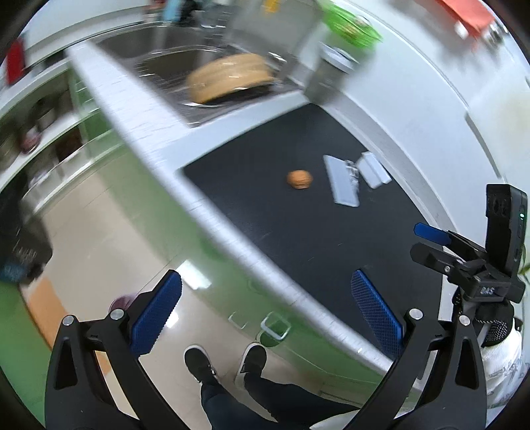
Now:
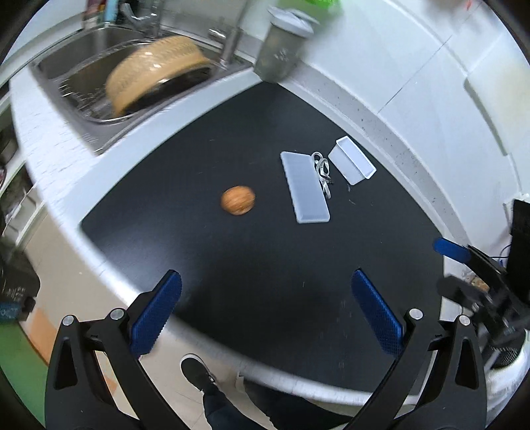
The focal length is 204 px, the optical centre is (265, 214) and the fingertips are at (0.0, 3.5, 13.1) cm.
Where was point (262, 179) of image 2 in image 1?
[313, 170]
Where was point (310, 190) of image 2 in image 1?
[344, 183]
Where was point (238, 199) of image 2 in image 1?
[300, 177]
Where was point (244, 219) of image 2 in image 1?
[303, 192]
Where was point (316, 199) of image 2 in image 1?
[348, 191]
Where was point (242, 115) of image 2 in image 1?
[297, 125]
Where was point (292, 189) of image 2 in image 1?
[331, 180]
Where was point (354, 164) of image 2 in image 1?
[375, 172]
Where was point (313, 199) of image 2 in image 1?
[346, 190]
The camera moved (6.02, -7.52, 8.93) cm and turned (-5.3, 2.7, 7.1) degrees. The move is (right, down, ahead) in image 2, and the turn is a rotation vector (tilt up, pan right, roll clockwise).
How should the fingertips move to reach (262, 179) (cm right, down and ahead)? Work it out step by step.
In image 1: (313, 170)
Lens distortion: too large to triangulate
Estimated depth ≈ 25.8 cm
Right of the camera = (x - centre x) × depth / focal length = (262 - 265) × 25.8 / 204 = -0.4 cm
Down from the camera = (y - centre y) × depth / focal length = (179 - 214) × 25.8 / 204 = -4.4 cm
From the fingertips = (right, down, depth) - fingertips = (-0.4, -4.4, 25.8) - (0.0, 3.5, 13.1) = (-0.4, -7.9, 12.7) cm
Is that point where the fingertips would close? no
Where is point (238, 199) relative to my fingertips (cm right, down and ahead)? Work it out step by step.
In image 1: (300, 177)
Lens distortion: small
Corrected for the turn = (300, 177) rotated by (5.3, -2.7, -7.1) degrees = (285, 154)
Disparity in x = 285 - 238 = 47 px
Pixels from centre = 285 - 265 = 20 px
Depth = (focal length × move right - pixels from centre × move ahead) / disparity = (204 × 6.02 - 20 × 8.93) / 47 = (1228.08 - 178.6) / 47 = 1049.48 / 47 = 22.3 cm
Right of the camera = (x - centre x) × depth / focal length = (238 - 265) × 22.3 / 204 = -3.0 cm
Down from the camera = (y - centre y) × depth / focal length = (199 - 214) × 22.3 / 204 = -1.6 cm
From the fingertips = (right, down, depth) - fingertips = (-3.0, -1.6, 22.3) - (0.0, 3.5, 13.1) = (-3.0, -5.1, 9.2) cm
Is that point where the fingertips would close? no
